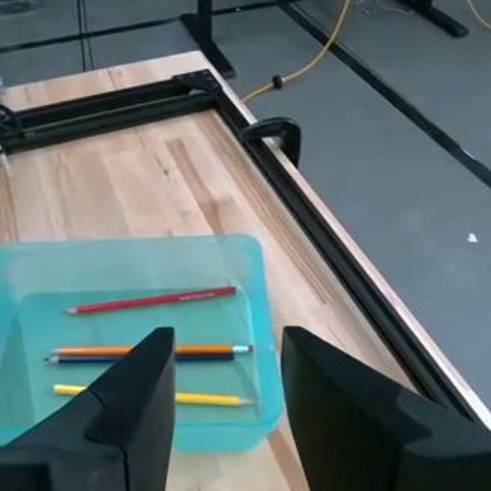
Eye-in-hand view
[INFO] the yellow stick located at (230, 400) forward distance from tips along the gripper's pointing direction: 25.8 cm
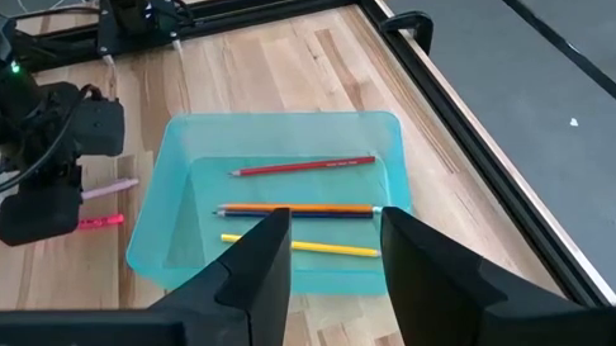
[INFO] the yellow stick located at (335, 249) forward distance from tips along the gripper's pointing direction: 26.5 cm
